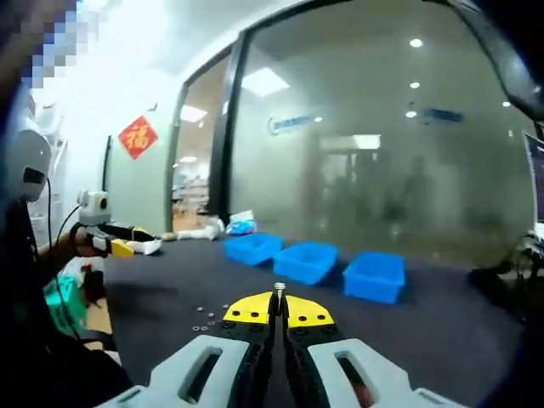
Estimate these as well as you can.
Question: Depth estimate for pixel <373, 140>, please. Report lengths in cm.
Answer: 56.0 centimeters

Question: Pixel <155, 201> is how far from the camera, in cm?
Answer: 146.8 centimeters

Question: How long would a straight line from pixel <155, 201> to pixel <282, 127> be, in cm?
Answer: 145.1 centimeters

Question: Quick one: depth of pixel <280, 56>, in cm?
Answer: 75.9 centimeters

Question: how far is pixel <373, 140> from pixel <190, 252> in real life
Report lengths in cm.
Answer: 74.7 centimeters

Question: Given 30 centimeters, is pixel <359, 122> nearer the camera than that? (yes/no)
Answer: No

Question: At what distance from the camera does pixel <190, 252> appear, in cm?
Answer: 52.7 centimeters

